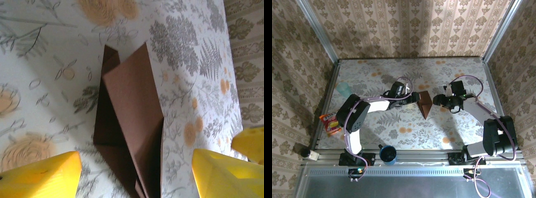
sideways and up-down TCP shift to the paper near (132, 177) (cm; positive means left and down): +0.3, +7.1
the paper near (132, 177) ahead of fingertips along the tool axis (cm): 4.2
